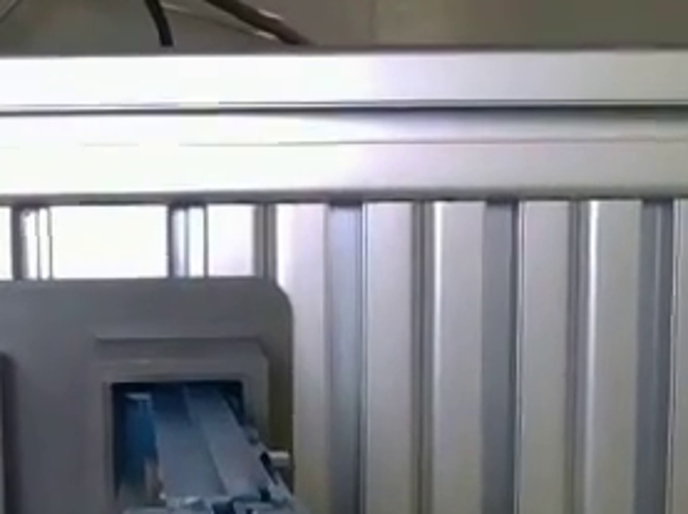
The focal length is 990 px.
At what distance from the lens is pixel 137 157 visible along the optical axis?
245 millimetres

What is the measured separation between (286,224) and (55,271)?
0.197 ft

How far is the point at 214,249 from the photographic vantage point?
0.819 ft

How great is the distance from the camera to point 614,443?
269mm

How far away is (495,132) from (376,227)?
0.039m

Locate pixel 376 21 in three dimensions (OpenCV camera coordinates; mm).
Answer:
(31, -252, 1091)

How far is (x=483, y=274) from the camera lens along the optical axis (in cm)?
26.3

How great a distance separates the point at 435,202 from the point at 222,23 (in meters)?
0.805

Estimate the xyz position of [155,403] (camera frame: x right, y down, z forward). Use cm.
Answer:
(-4.3, 3.3, 21.8)

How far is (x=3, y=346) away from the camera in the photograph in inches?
9.05

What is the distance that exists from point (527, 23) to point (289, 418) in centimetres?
94.5

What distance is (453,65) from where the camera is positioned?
0.848ft

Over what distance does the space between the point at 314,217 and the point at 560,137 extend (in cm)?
6.7

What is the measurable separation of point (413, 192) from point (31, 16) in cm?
84.6

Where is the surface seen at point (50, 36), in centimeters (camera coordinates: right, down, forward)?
(-30.4, -23.1, 100.1)

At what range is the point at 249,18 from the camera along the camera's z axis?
948mm

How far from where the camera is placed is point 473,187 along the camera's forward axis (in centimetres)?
26.2

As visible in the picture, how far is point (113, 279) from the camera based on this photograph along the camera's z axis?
0.238 m
